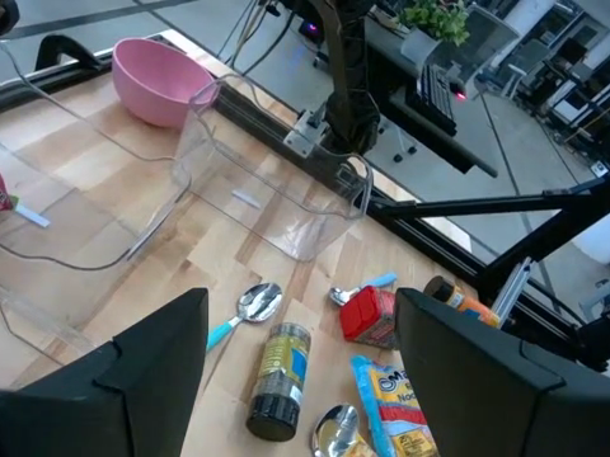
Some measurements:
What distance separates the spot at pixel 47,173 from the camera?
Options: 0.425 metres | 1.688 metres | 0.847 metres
0.425 metres

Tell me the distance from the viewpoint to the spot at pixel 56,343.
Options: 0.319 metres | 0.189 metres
0.319 metres

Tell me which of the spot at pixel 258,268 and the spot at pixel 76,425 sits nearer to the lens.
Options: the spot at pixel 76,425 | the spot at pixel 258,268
the spot at pixel 76,425

